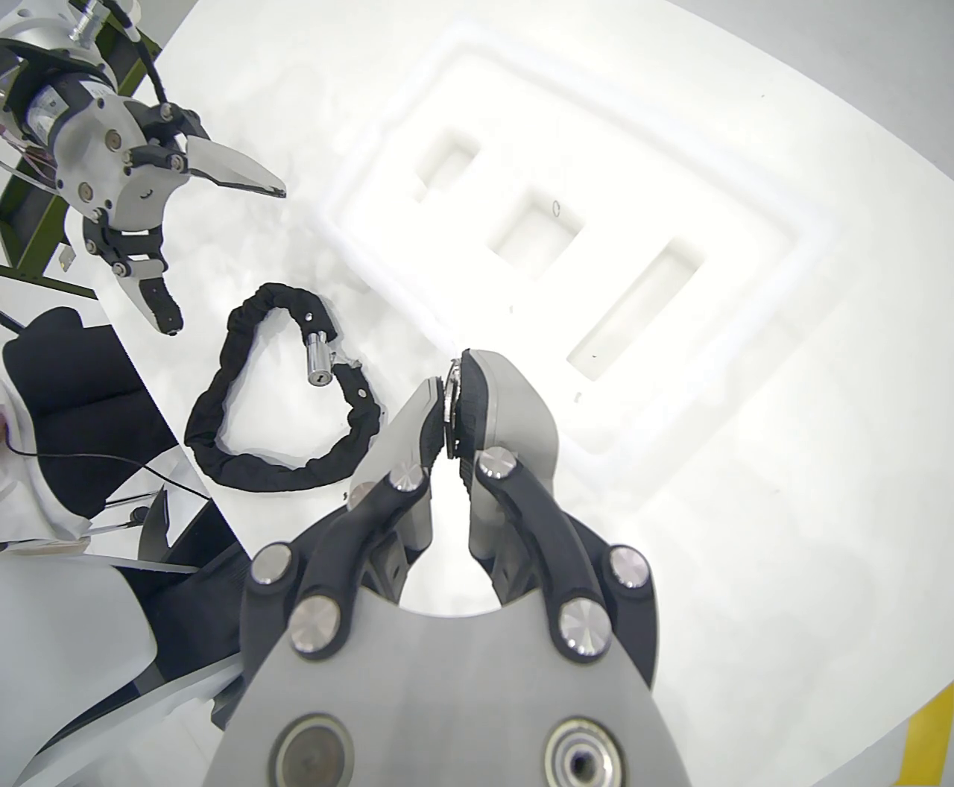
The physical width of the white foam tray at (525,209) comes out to 18.9 cm.
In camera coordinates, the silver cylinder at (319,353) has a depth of 28.3 cm.
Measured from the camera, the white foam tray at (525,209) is 24.3 cm away.
